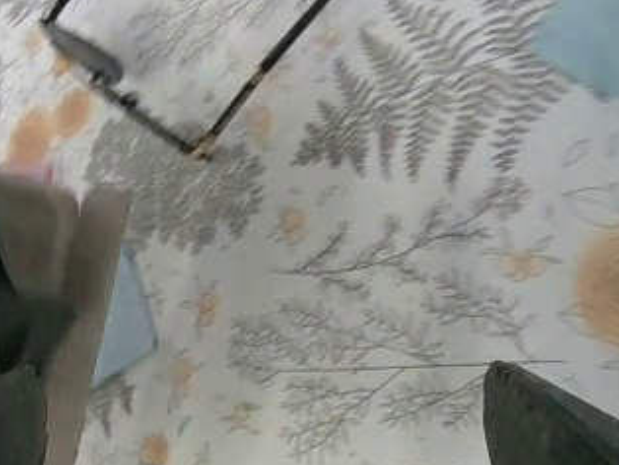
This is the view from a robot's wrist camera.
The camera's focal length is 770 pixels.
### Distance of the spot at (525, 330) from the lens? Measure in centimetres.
30.0 cm

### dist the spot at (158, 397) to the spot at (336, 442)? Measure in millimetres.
106 mm

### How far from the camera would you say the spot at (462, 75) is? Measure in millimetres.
338 mm

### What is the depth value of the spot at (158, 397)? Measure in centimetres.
38.8 cm

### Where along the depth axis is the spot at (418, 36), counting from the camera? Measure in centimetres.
35.4 cm

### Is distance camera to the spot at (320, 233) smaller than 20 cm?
No

